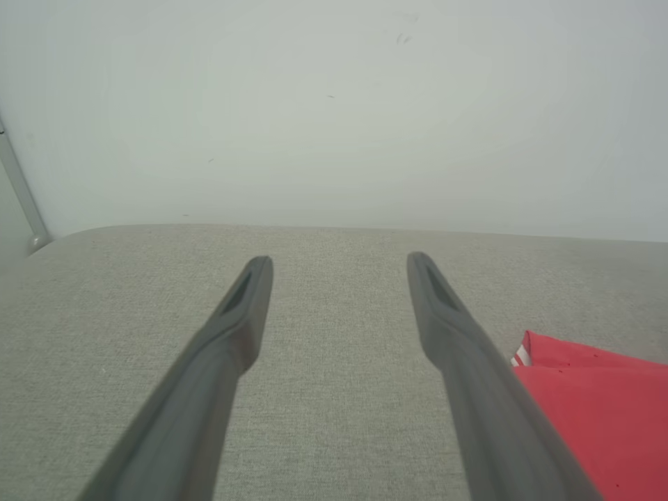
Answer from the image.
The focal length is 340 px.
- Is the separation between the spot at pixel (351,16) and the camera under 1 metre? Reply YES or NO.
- YES
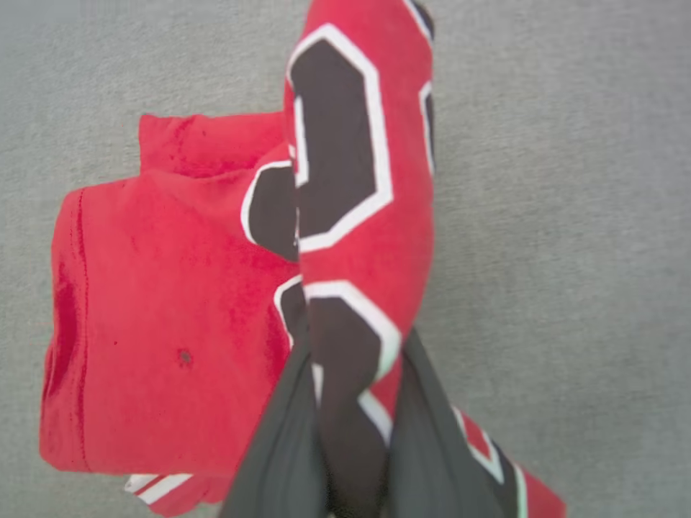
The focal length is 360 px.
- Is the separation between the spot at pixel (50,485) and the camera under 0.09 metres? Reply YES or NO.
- NO
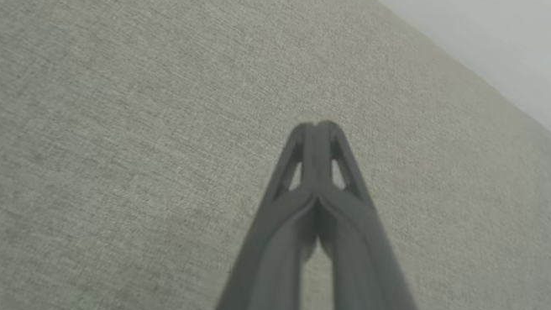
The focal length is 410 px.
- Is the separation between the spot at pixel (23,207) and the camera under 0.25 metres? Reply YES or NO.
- YES
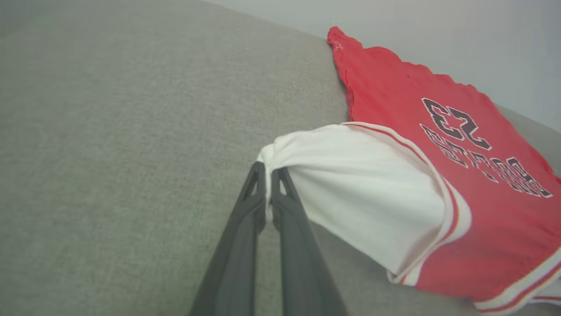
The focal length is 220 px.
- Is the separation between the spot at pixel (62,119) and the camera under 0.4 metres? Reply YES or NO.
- YES
